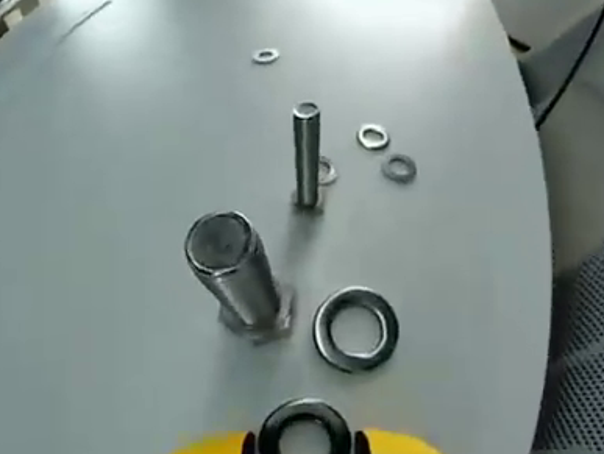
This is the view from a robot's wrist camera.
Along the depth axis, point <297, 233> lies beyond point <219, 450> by 7.7 cm.
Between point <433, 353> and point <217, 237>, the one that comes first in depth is point <217, 237>.
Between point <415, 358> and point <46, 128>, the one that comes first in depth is point <415, 358>.
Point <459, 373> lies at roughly 12.1 cm from the camera.
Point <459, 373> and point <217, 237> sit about 11.5 cm from each other.
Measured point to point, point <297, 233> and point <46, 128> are 25.2 cm apart.
